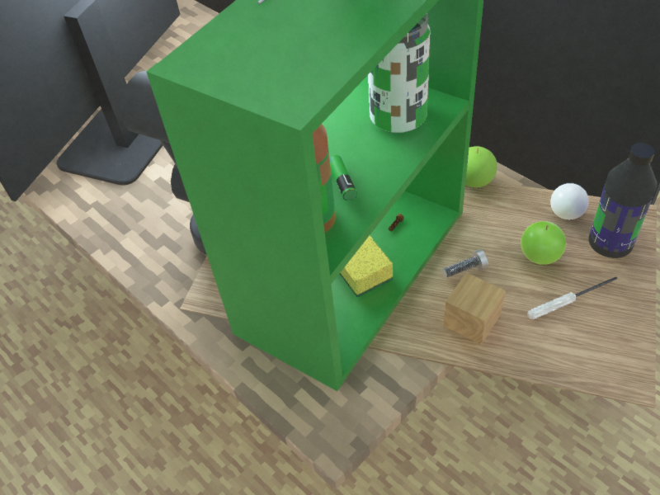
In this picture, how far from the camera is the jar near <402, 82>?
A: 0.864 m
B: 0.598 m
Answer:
A: 0.864 m
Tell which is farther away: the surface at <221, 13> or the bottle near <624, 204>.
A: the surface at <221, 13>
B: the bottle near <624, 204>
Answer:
B: the bottle near <624, 204>
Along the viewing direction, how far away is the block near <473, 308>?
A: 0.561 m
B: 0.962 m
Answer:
B: 0.962 m
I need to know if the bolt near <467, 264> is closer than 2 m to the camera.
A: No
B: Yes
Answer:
B: Yes
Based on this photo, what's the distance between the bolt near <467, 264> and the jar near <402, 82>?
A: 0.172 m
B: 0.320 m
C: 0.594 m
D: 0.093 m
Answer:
B: 0.320 m
